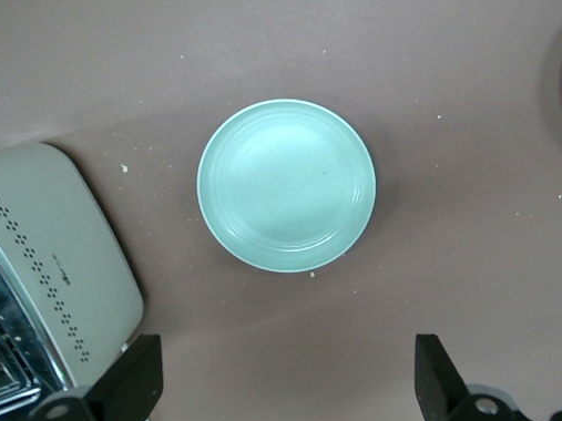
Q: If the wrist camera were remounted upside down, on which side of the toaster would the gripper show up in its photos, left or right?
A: Left
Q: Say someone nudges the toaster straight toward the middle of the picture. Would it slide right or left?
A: Right
